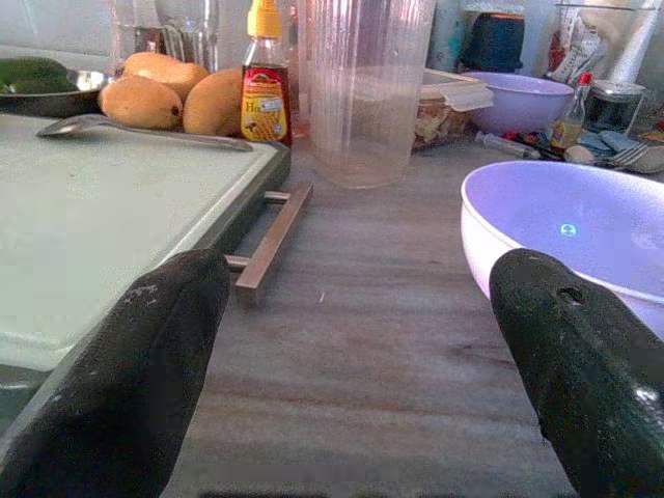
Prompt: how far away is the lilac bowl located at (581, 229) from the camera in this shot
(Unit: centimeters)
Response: 23.7 cm

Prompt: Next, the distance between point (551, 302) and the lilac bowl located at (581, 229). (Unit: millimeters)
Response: 194 mm

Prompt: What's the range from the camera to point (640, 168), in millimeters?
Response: 439 mm

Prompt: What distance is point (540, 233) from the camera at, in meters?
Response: 0.239 m

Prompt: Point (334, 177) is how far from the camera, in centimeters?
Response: 34.6 cm

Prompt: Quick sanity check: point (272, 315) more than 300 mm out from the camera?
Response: no

